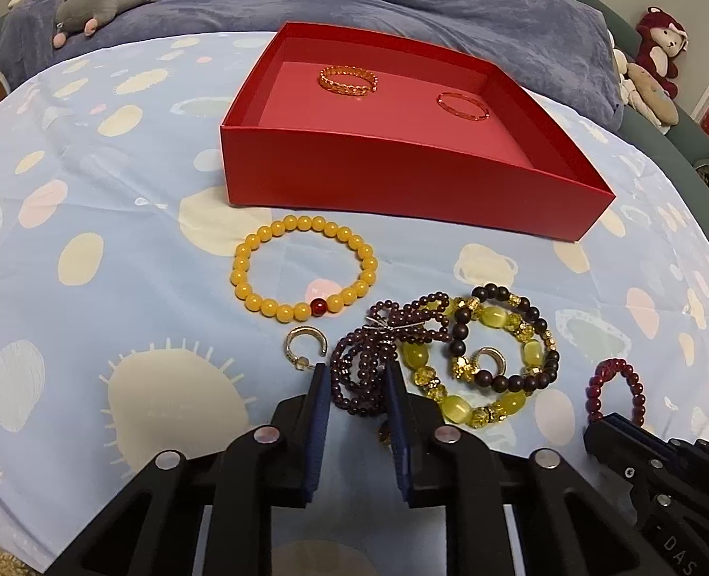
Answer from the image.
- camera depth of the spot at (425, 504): 6.5 cm
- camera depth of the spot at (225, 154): 13.7 cm
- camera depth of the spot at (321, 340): 13.4 cm
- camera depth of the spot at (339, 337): 13.8 cm
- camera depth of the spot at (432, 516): 10.3 cm
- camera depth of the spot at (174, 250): 14.6 cm
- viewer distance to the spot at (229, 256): 15.0 cm
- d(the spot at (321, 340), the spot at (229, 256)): 6.1 cm
